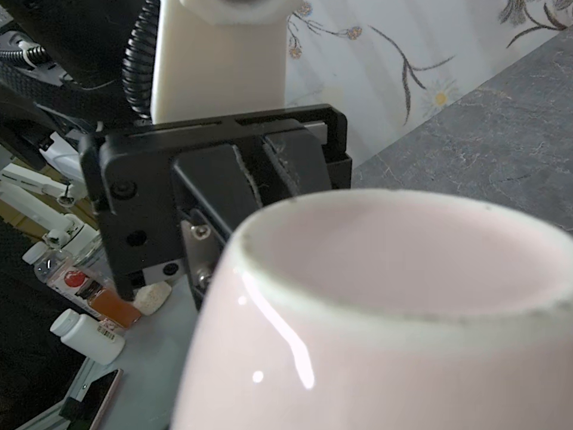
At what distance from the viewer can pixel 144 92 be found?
0.181m

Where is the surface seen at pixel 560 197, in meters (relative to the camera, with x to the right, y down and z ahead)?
(0.279, -0.016, 0.363)

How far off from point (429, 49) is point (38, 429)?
90.1 centimetres

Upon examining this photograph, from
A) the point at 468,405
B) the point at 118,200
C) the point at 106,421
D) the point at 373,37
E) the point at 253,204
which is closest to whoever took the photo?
the point at 468,405

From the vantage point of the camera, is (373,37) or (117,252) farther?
(373,37)

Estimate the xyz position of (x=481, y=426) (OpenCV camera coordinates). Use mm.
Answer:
(24, 25, 47)

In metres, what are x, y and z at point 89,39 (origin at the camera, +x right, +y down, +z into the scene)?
(-0.084, -0.074, 0.202)

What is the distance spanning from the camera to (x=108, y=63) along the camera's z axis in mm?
208

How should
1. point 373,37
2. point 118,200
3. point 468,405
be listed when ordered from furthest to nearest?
point 373,37, point 118,200, point 468,405

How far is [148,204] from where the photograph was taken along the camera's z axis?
0.156 metres

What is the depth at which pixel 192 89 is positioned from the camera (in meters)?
0.161

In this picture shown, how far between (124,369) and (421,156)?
0.602m

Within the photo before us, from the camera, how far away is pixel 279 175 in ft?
0.465

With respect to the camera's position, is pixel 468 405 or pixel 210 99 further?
pixel 210 99

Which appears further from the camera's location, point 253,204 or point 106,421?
point 106,421

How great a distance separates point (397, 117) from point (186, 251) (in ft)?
2.010

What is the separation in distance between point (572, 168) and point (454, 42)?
13.17 inches

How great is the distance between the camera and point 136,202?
154 mm

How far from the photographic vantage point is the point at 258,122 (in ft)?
0.554

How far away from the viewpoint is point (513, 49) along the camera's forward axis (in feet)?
2.010

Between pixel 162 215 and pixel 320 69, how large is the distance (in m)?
0.569

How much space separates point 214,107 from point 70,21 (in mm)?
79

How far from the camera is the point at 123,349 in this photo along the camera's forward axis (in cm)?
84.0
